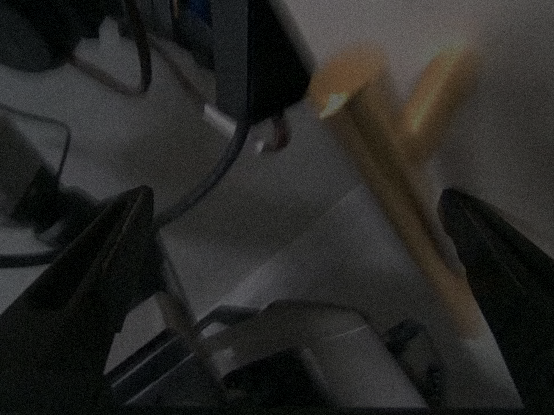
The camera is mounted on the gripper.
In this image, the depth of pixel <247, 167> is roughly 0.755 m.
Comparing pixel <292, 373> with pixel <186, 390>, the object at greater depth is pixel <292, 373>.
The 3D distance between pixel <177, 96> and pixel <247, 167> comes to 0.208 m.
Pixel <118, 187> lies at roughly 0.678 m from the camera.
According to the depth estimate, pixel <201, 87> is 0.608 m from the camera.
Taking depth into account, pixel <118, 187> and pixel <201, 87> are 0.238 m apart.
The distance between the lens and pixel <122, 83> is 0.561 m.
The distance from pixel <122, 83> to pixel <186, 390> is 0.435 m.
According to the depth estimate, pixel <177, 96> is 0.602 m from the camera.
